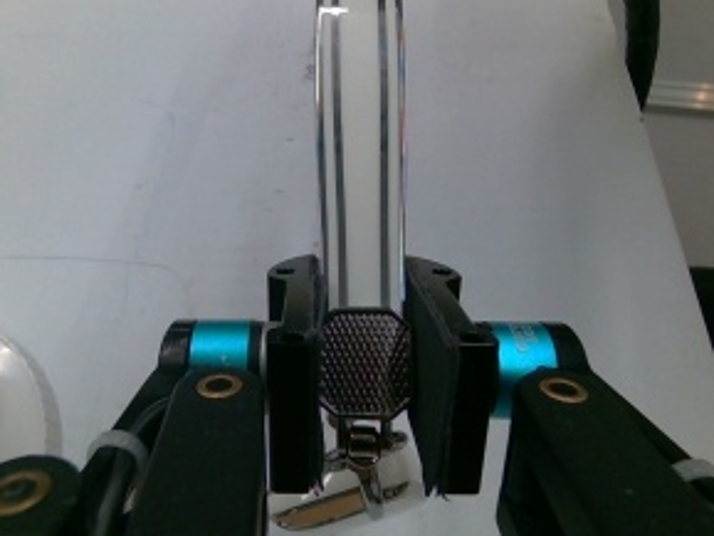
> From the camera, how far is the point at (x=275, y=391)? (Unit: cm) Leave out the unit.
7.5
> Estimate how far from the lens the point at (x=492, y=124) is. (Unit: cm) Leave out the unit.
35.9
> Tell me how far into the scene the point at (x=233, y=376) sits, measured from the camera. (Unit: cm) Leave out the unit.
7.0
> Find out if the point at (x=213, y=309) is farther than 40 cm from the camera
nope
